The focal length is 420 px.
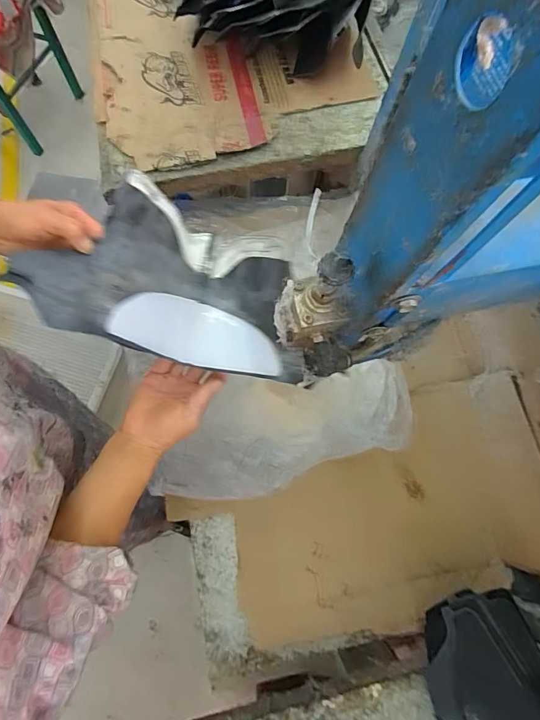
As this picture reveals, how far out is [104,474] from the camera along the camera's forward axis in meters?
0.413

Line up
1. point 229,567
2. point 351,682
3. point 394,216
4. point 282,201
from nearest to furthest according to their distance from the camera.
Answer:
point 394,216 < point 351,682 < point 229,567 < point 282,201

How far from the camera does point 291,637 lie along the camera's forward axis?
0.592 m

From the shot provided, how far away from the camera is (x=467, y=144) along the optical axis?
0.127 meters

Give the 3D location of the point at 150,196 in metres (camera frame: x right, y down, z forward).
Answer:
(-0.133, -0.183, 0.431)

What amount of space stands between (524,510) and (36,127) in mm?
1971

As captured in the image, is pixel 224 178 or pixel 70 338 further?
pixel 70 338

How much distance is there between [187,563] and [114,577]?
34.49 inches

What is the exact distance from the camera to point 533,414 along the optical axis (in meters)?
0.522

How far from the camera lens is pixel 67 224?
0.363 m

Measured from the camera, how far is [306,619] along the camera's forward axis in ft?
1.957

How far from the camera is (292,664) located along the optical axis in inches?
23.85

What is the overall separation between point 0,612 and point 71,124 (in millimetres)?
1863

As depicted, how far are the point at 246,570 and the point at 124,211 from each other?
1.604 feet

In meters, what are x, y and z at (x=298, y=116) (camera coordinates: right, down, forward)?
(0.046, -0.418, 0.651)

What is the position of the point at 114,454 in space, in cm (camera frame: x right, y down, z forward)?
(-15.3, 8.6, 42.1)

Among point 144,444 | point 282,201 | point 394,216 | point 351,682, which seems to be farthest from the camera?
point 282,201

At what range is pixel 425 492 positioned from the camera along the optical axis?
2.084 ft

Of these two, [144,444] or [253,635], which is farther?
[253,635]

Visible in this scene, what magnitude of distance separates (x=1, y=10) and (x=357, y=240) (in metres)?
1.463

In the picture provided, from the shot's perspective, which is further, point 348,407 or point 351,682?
point 348,407

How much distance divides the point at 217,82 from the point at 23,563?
0.728 meters

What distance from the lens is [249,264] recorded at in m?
0.509
